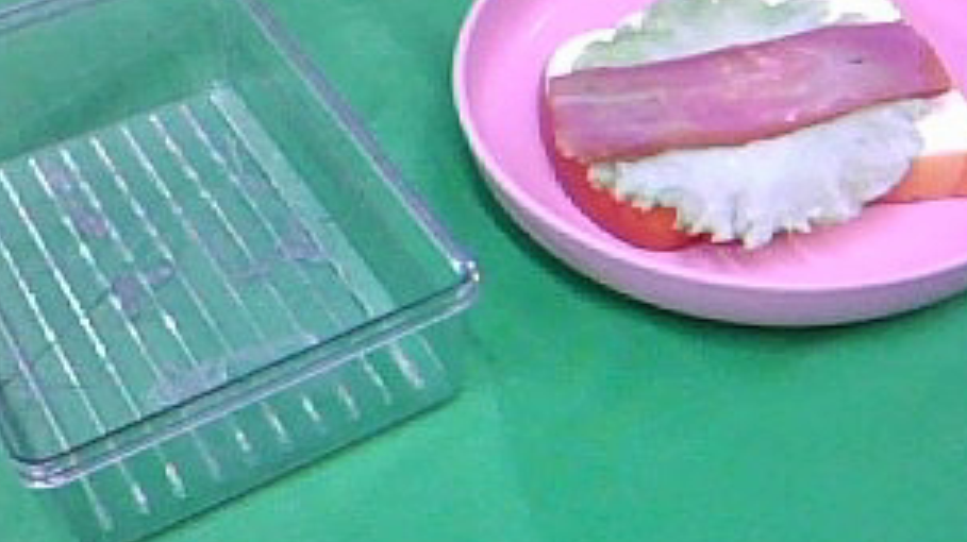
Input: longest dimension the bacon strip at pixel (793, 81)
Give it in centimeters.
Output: 12.7 centimeters
